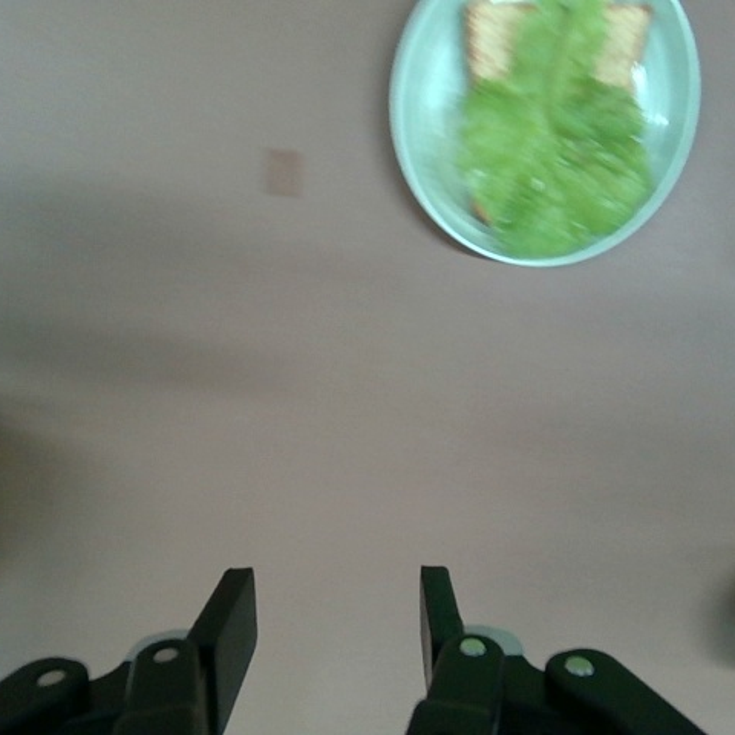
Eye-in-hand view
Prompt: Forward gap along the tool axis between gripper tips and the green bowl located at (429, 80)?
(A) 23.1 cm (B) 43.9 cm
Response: (A)

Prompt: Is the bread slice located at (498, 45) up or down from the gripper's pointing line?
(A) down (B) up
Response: (B)

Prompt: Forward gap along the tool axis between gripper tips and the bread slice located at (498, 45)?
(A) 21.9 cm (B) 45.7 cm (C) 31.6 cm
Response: (A)

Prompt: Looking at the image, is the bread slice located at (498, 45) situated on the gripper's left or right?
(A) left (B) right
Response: (B)

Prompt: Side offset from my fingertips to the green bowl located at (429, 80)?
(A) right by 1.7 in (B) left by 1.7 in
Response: (A)

